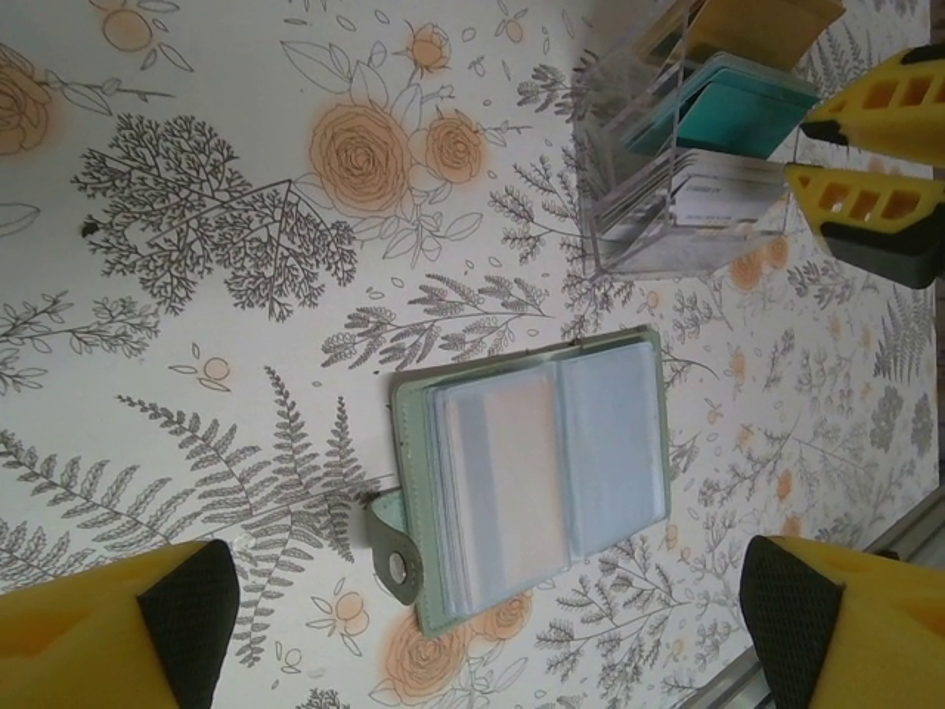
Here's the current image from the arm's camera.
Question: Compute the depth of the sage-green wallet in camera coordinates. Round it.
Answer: 25 cm

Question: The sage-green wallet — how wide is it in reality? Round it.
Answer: 10 cm

